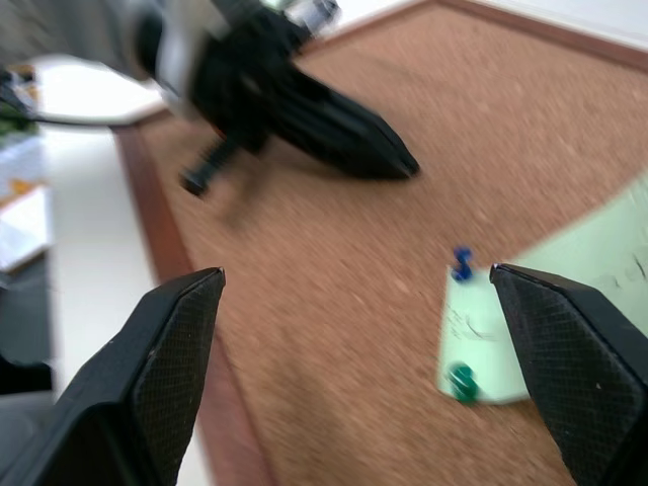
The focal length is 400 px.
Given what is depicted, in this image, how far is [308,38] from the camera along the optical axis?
19.0 centimetres

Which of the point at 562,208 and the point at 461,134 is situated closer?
the point at 562,208

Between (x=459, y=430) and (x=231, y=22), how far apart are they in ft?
0.58

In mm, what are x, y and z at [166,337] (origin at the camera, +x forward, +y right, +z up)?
(68, -26, -16)

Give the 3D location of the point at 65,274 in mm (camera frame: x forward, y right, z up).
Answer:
(195, -125, -16)

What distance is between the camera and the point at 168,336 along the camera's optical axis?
0.226 ft

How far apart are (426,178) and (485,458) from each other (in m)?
0.12

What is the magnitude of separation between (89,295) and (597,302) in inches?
7.64

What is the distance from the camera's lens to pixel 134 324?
70 millimetres

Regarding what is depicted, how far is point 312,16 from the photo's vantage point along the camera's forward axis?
19.2 centimetres

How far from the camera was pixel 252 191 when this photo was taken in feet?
0.68

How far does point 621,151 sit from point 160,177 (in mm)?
236

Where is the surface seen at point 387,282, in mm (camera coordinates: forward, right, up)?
(156, 27, -16)

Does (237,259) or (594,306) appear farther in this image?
(237,259)

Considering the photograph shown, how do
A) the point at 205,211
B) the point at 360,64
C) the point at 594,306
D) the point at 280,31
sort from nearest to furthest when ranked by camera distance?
1. the point at 594,306
2. the point at 280,31
3. the point at 205,211
4. the point at 360,64

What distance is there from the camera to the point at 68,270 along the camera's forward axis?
197 millimetres

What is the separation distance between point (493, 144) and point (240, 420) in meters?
0.17

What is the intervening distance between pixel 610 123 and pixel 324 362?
184 millimetres

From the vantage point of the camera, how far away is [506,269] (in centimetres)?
9.7

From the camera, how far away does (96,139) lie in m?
0.28

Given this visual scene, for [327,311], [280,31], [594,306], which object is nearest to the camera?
[594,306]

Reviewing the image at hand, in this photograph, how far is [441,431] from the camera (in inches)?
4.65

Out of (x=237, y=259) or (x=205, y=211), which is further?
(x=205, y=211)
